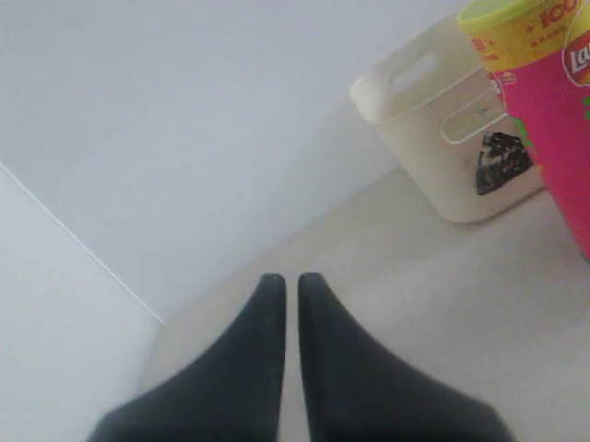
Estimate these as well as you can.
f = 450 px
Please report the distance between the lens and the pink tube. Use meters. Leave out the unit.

0.28

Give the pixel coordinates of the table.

(415, 305)

